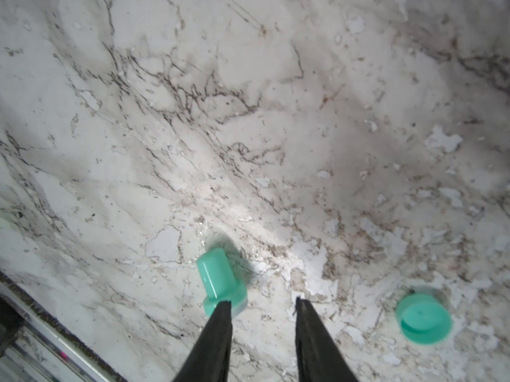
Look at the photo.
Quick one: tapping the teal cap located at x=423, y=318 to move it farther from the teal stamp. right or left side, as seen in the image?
left
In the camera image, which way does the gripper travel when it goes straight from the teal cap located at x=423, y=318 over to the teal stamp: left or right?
left
